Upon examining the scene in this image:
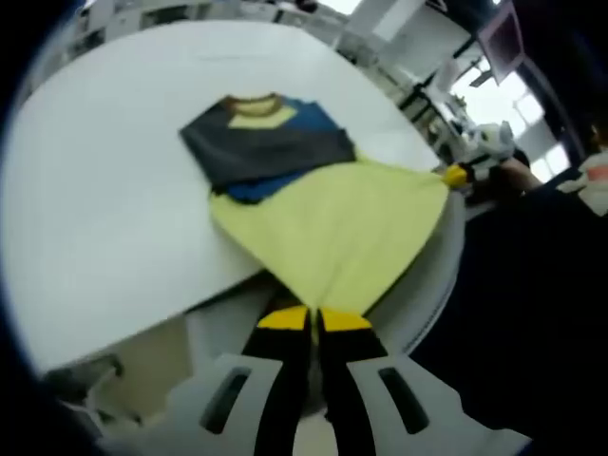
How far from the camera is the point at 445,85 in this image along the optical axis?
68.0cm

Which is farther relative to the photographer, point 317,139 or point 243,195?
point 317,139

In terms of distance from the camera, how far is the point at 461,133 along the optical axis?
65.5 cm

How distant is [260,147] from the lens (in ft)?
1.013

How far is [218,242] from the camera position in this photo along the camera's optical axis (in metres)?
0.238

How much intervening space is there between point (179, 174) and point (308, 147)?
0.224 meters

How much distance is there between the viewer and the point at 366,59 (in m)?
2.545

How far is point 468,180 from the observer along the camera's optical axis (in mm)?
298

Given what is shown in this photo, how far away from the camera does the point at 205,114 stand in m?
0.292

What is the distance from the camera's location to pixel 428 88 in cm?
67.3

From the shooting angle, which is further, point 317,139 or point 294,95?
point 294,95

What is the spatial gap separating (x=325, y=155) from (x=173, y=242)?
0.285 metres

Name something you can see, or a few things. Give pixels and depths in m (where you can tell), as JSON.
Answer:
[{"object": "yellow collar", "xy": [262, 120], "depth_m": 0.346}, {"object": "white table", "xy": [95, 190]}]

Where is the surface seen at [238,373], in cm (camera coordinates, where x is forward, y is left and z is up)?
(5.0, 2.4, -5.0)

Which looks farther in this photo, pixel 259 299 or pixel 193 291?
pixel 259 299

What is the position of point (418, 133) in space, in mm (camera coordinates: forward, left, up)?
(714, -452, 377)

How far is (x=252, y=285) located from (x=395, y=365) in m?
0.214

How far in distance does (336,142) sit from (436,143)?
6.517 ft
